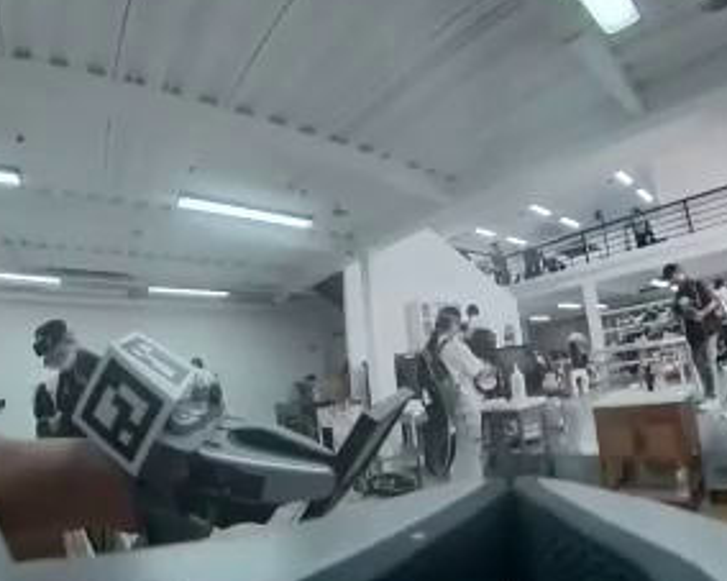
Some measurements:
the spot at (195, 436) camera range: 11.2 inches
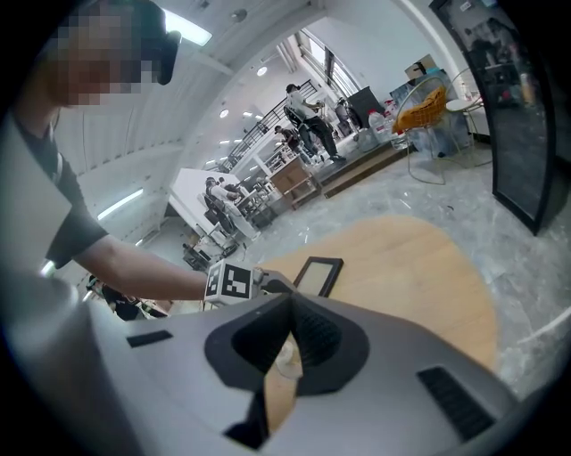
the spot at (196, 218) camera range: 140.9 inches
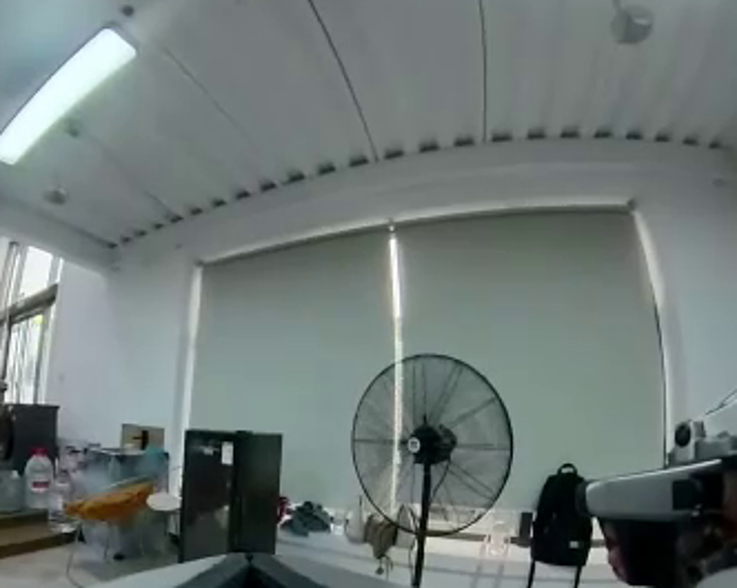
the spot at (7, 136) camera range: 44.8 inches
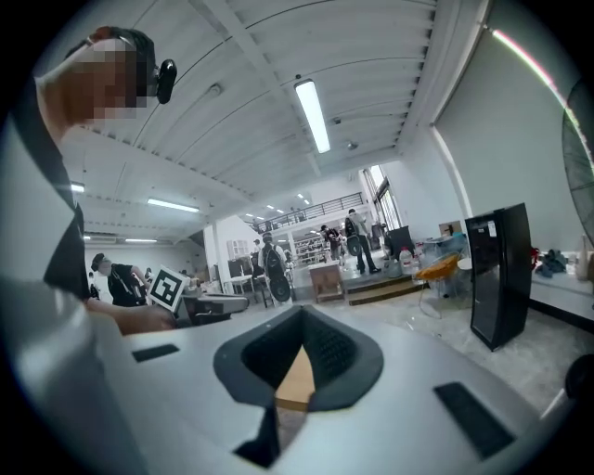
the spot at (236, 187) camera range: 121.0 inches
